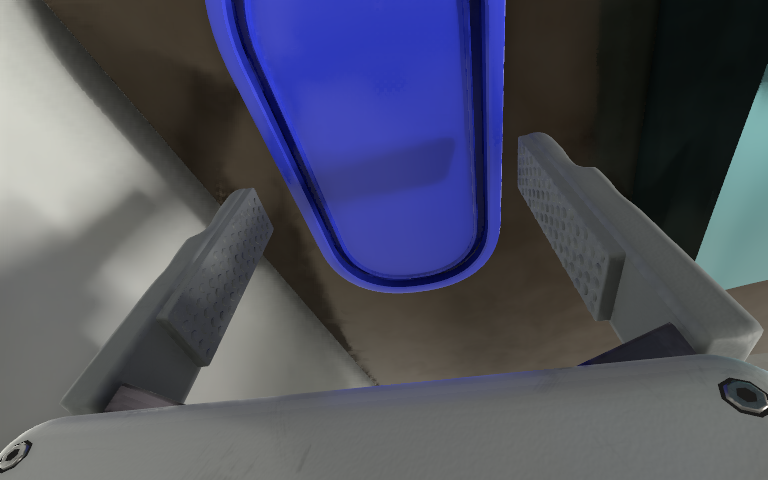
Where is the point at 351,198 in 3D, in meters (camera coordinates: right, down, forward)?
(-0.016, -0.020, 0.171)

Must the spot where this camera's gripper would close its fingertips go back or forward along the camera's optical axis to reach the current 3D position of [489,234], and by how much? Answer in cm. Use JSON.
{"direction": "forward", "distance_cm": 3.7}

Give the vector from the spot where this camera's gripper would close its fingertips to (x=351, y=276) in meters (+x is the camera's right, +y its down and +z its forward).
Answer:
(-0.019, 0.043, 0.062)

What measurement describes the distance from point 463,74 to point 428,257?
0.331ft

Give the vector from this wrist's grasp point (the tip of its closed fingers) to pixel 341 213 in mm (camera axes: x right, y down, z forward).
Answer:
(-21, 8, 33)

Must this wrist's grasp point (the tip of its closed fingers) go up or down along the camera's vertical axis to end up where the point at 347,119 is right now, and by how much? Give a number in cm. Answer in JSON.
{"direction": "up", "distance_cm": 2.7}

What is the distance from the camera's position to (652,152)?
0.201 m

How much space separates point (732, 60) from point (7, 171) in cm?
28.1

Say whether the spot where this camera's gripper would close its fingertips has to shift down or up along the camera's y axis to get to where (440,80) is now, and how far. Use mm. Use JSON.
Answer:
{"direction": "up", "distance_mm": 38}

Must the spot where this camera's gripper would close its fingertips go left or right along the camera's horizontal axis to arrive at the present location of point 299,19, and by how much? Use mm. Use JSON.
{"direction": "left", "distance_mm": 28}

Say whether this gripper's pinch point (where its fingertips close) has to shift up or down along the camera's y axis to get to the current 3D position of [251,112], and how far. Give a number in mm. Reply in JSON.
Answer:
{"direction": "up", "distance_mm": 27}

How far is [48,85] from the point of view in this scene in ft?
0.539

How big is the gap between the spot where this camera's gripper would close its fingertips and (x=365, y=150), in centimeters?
2.0

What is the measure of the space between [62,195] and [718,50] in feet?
0.912

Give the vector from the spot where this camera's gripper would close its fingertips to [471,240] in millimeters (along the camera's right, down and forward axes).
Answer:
(47, 22, 46)

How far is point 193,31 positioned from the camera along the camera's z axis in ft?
0.545

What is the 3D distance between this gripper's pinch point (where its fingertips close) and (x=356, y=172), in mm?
22

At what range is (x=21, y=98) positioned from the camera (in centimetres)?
15.2

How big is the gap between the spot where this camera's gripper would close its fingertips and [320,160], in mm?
33

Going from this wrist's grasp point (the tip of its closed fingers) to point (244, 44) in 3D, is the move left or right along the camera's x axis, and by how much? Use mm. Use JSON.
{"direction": "left", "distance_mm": 49}
